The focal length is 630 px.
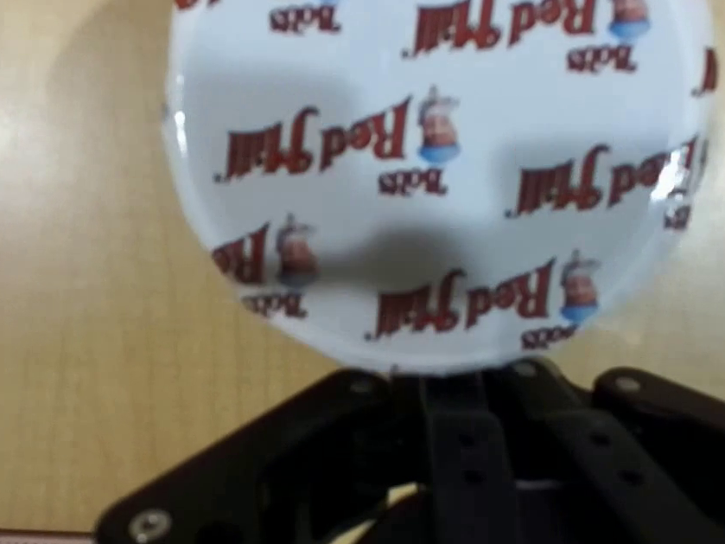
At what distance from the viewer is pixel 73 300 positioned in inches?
7.58

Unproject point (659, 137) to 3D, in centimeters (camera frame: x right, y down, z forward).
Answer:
(4.5, -2.0, 9.9)

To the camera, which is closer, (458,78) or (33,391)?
(458,78)

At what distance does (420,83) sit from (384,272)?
0.030 metres

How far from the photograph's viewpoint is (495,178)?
0.101m

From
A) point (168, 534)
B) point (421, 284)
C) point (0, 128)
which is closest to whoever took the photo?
point (168, 534)

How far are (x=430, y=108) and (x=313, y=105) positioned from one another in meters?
0.018

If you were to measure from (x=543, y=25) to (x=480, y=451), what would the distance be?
0.211 feet

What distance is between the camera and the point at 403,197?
10.2cm

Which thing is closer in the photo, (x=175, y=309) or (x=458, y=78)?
(x=458, y=78)

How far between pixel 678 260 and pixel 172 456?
0.170m

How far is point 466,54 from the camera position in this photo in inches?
3.83

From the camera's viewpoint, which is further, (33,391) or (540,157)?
(33,391)

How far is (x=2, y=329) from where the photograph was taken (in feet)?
0.632

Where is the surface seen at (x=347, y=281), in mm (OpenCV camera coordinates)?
(-2, 2, 104)

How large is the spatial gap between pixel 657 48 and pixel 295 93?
55 millimetres

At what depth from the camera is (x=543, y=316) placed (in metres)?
0.105

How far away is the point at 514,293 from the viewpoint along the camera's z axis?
0.104m

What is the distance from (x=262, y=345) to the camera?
0.196 meters

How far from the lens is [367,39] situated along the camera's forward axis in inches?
3.83

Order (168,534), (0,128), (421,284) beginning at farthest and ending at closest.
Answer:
1. (0,128)
2. (421,284)
3. (168,534)

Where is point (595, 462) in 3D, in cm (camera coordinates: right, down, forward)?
(3.4, 2.8, 9.3)

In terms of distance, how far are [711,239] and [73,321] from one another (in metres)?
0.199
